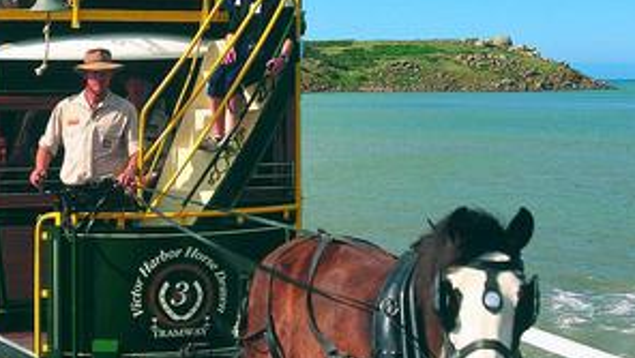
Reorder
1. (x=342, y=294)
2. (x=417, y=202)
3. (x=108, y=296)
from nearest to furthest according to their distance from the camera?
(x=342, y=294) < (x=108, y=296) < (x=417, y=202)

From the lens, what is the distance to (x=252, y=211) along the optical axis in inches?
349

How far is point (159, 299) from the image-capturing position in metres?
8.47

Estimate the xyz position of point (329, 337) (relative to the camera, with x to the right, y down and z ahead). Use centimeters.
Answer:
(6, 77, 604)

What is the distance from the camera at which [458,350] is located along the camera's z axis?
15.5 ft

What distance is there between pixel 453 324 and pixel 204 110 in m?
5.10

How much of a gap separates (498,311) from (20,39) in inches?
219

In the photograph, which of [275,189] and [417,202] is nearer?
[275,189]

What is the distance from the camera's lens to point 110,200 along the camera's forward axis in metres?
8.44

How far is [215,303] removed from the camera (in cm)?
866

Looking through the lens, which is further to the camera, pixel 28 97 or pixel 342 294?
pixel 28 97

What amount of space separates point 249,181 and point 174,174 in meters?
0.62

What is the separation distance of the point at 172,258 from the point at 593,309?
53.8 ft

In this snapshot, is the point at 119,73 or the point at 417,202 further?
the point at 417,202

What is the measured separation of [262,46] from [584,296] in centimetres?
1762

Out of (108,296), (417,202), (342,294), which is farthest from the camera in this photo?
(417,202)

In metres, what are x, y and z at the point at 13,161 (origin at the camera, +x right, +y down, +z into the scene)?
(-2.32, -0.13, 9.43)

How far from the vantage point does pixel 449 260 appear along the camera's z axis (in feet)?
16.1

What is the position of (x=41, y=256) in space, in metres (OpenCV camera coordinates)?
(-1.87, 0.52, 8.38)

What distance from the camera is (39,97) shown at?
9311 mm

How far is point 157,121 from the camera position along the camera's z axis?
31.9 feet

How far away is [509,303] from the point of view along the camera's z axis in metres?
4.73

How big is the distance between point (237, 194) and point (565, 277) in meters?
20.1
